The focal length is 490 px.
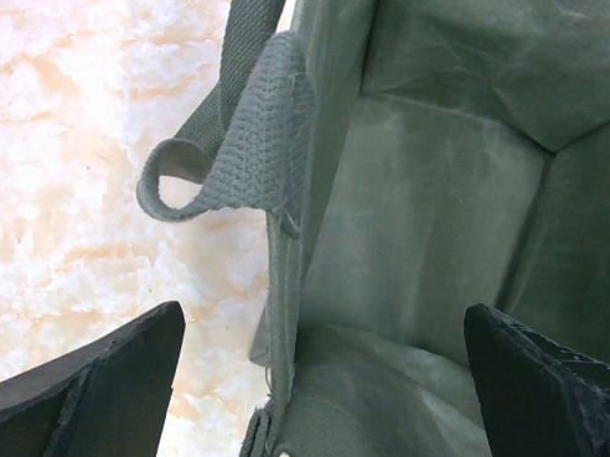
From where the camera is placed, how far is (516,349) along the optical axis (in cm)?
10.5

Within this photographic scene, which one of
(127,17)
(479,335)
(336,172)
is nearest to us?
(479,335)

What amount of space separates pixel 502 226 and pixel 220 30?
29.9 cm

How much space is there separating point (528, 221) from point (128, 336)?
0.352m

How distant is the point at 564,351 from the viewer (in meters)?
0.099

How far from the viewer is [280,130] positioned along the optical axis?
0.318 ft

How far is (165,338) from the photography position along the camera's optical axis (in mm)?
135

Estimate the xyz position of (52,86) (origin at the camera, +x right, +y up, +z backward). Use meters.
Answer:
(-0.219, 0.124, -0.432)

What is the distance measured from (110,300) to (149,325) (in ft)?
0.927

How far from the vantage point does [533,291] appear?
0.353 meters

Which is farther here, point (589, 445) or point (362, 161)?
point (362, 161)

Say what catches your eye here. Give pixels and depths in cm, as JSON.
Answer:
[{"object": "handle", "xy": [234, 143], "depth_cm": 9.5}]

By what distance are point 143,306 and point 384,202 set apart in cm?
21.0

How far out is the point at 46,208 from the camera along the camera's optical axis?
40.3 cm

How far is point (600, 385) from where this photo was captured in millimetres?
79

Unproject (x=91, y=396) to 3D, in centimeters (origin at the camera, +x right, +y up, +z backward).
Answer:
(-4.1, -3.3, -9.3)

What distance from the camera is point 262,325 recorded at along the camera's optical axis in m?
0.372

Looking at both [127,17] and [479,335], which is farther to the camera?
[127,17]
